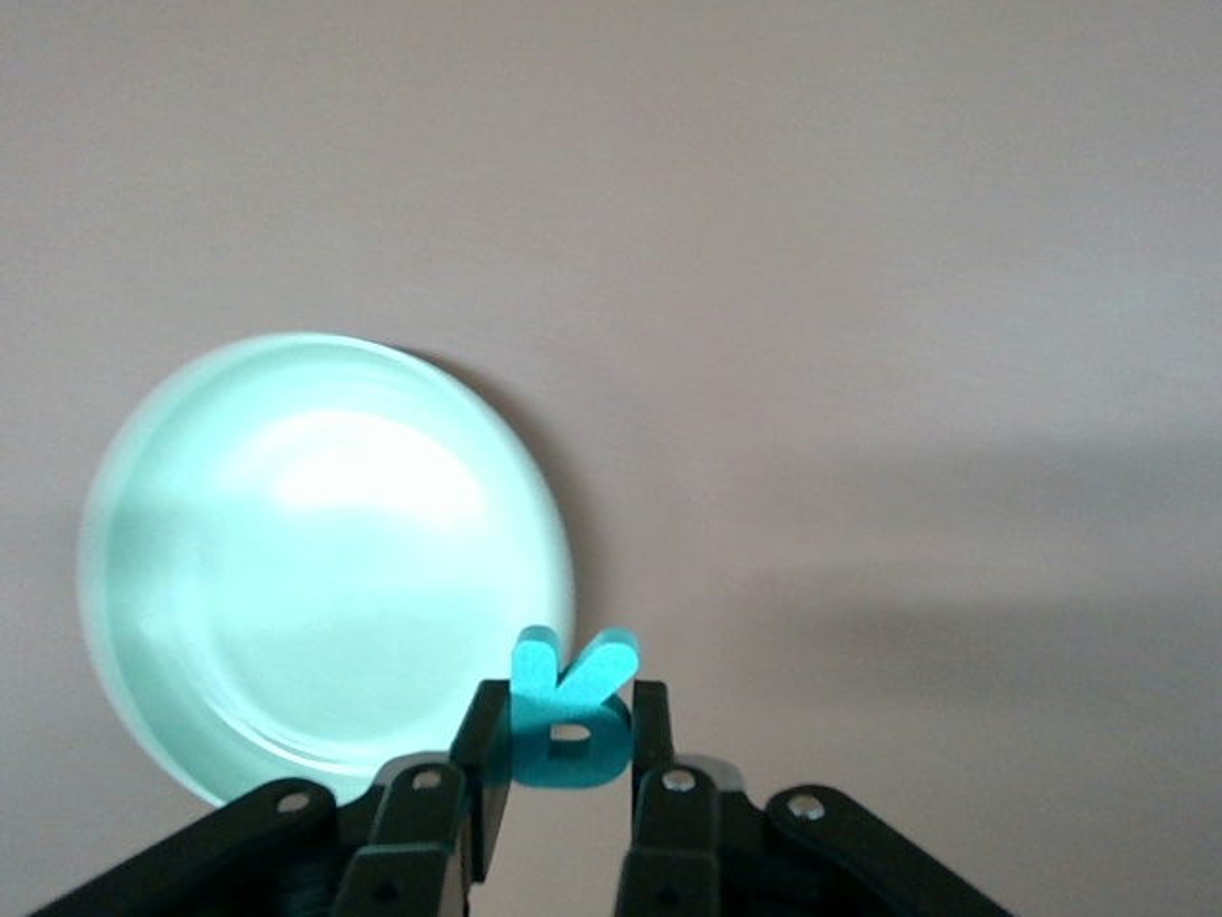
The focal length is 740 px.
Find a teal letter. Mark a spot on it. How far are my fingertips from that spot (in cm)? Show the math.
Where the fingertips would meet: at (570, 746), depth ≈ 16.4 cm
Teal letter: at (569, 719), depth ≈ 14.9 cm
Forward = object depth − fingertip depth = 14.9 − 16.4 = -1.5 cm
Right of the fingertips ≈ 0.1 cm
Down from the fingertips ≈ -1.1 cm
Total distance = √(forward² + right² + down²) = √((-1.5)² + 0.1² + (-1.1)²) = 1.9 cm
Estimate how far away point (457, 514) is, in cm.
29.7
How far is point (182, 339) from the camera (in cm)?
32.0
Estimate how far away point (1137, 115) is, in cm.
26.9
